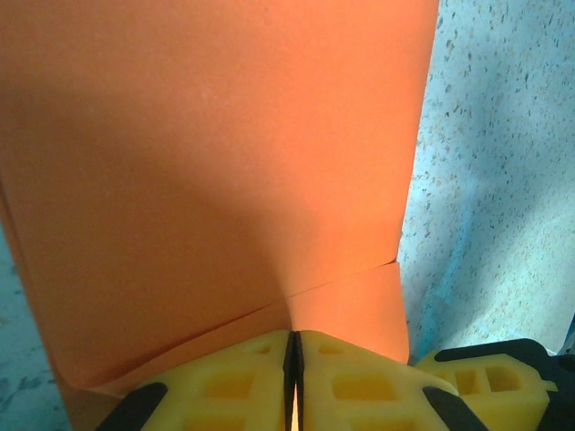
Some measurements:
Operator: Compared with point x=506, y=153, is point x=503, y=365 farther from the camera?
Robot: No
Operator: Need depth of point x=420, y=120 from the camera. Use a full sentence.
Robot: The depth of point x=420, y=120 is 0.107 meters.
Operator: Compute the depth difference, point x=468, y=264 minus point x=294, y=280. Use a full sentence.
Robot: Relative to the camera, point x=468, y=264 is deeper than point x=294, y=280 by 0.077 meters.
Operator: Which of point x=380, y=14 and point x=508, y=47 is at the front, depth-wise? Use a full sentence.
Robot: In the depth comparison of point x=380, y=14 and point x=508, y=47, the closer one is point x=380, y=14.
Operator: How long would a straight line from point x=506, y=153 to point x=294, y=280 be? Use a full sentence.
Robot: The distance from point x=506, y=153 to point x=294, y=280 is 0.129 meters.
